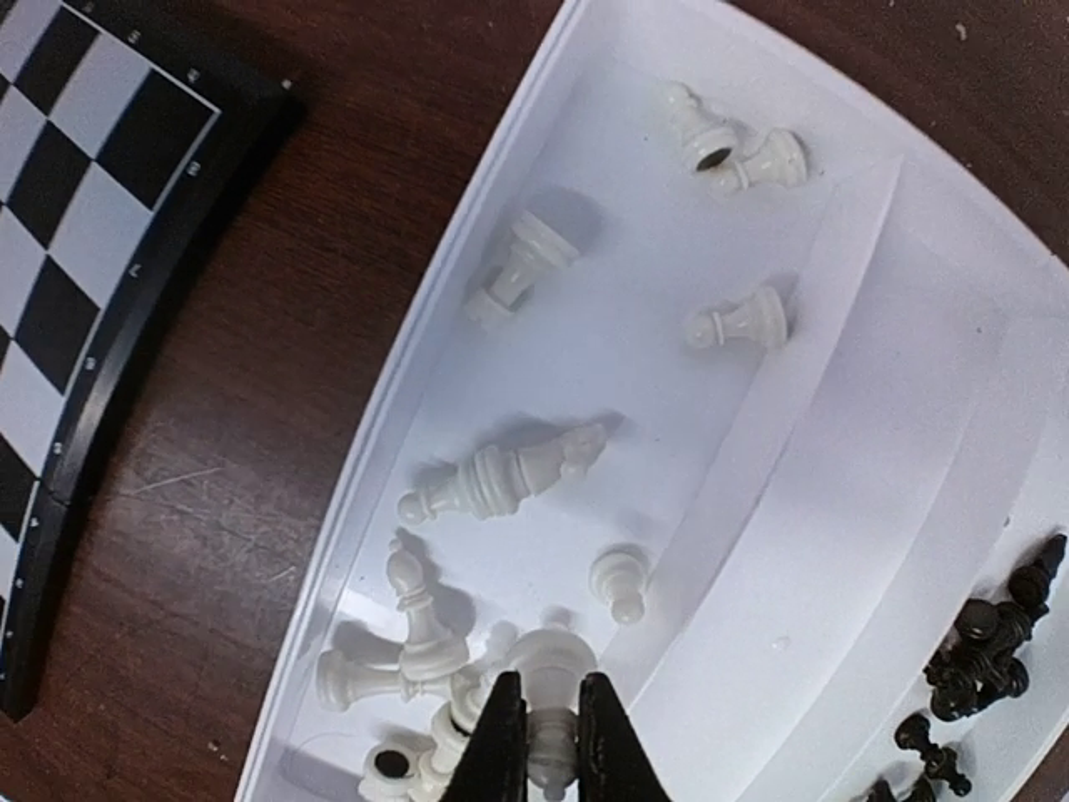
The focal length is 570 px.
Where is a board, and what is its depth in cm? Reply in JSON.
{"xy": [139, 132], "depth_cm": 11.8}
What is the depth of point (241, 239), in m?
0.140
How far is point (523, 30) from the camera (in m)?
0.134
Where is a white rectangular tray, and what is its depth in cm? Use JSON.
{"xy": [819, 492], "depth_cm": 14.9}
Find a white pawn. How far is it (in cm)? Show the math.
Pixel: (495, 480)
Opposite edges: (427, 521), (599, 424)
Size in the image = √((599 - 427)² + (521 - 424)²) = 197 px
Physical size ≈ 5.2 cm
Depth = focal length × physical size / size in the image = 570 × 5.2 / 197 = 15.0 cm
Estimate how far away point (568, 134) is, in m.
0.135
